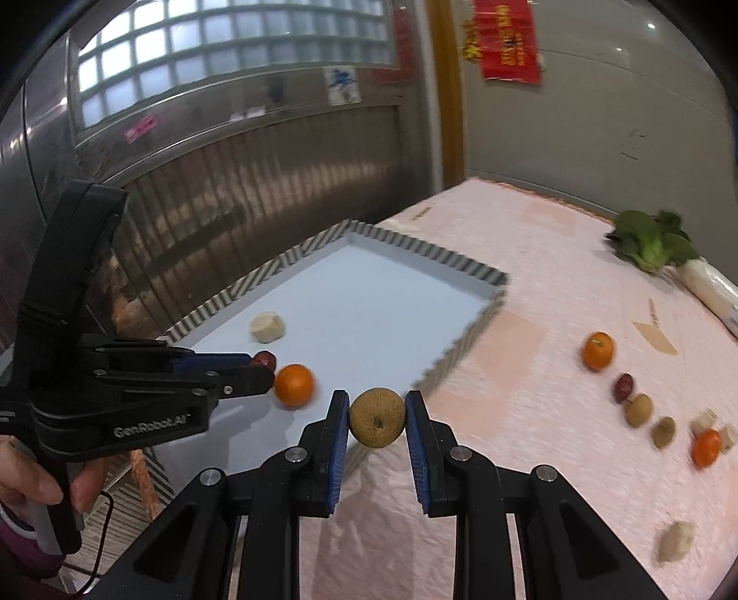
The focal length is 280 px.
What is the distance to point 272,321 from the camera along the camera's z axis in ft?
0.842

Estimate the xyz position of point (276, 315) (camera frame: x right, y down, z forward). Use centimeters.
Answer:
(-9.0, -1.2, 26.3)

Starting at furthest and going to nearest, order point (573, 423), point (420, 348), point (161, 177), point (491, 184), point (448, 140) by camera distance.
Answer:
point (448, 140) → point (491, 184) → point (161, 177) → point (420, 348) → point (573, 423)

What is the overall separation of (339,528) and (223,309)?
0.247m

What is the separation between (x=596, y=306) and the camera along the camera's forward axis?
247 mm

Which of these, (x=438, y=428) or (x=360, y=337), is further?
(x=360, y=337)

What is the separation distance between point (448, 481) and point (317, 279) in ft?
0.958

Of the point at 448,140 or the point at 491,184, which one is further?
the point at 448,140

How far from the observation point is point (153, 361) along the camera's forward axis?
0.466 ft

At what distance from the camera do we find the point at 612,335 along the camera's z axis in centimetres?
21.5

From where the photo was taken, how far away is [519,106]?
48.3 cm

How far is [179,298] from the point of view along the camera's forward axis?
14.50 inches

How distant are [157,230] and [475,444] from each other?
0.448 m

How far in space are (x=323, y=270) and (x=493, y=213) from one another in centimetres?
31.5

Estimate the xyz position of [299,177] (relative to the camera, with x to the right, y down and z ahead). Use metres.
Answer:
(-0.126, -0.264, 0.439)

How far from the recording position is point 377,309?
27.7 cm

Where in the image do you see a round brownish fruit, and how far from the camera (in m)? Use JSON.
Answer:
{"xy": [377, 417], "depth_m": 0.108}

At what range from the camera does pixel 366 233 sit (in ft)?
1.136
